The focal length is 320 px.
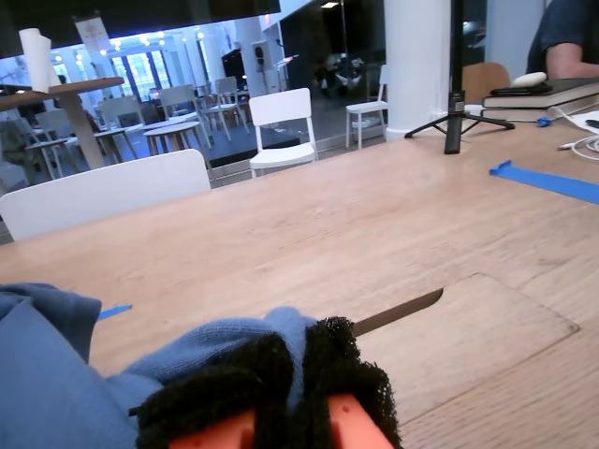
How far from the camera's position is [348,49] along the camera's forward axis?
2.701 meters

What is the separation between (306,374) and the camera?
8.8 cm

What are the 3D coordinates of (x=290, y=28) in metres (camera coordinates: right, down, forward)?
(0.139, -1.563, 2.552)

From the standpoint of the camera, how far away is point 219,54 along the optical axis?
8.068ft

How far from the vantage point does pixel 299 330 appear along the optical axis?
0.330 ft

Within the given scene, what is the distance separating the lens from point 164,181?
0.676 metres

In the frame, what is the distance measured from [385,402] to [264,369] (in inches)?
1.20

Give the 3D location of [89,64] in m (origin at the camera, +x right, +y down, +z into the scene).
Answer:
(-1.197, -1.039, 2.069)

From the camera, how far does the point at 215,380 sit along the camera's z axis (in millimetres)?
74

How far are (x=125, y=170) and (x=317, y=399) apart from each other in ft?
2.130

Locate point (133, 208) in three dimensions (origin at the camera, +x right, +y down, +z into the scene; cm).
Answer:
(-29.1, -3.2, 66.2)

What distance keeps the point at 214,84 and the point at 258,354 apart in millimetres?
2714

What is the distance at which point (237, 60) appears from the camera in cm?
250.6

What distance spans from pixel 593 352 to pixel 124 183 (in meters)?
0.683

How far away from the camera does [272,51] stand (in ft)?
8.431

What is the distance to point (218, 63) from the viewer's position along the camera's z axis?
247.3 cm
